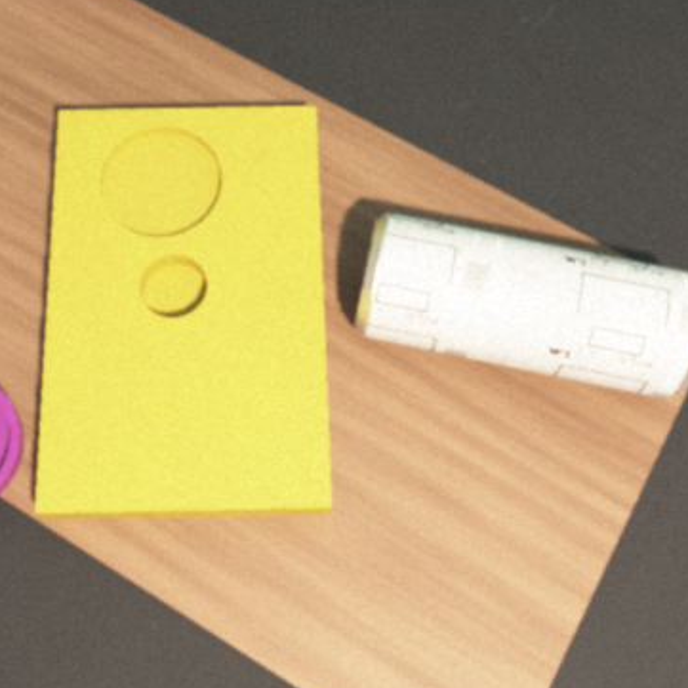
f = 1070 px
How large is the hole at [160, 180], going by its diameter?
5.4 centimeters
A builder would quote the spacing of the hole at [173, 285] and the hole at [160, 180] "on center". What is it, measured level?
5.0 centimeters
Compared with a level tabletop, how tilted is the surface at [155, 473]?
0 deg
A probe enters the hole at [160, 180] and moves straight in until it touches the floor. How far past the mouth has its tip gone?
0.7 centimeters
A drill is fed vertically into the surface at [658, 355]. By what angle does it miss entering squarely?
41 deg
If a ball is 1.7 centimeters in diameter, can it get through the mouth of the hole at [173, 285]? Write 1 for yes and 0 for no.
1
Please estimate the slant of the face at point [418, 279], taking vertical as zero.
73 deg
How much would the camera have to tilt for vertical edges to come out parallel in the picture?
73 deg
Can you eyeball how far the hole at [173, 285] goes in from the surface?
1.3 centimeters
